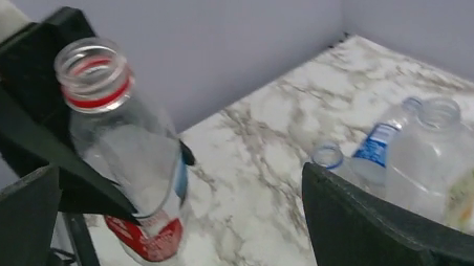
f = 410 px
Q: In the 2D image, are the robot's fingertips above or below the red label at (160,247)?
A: above
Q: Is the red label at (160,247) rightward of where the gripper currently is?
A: no
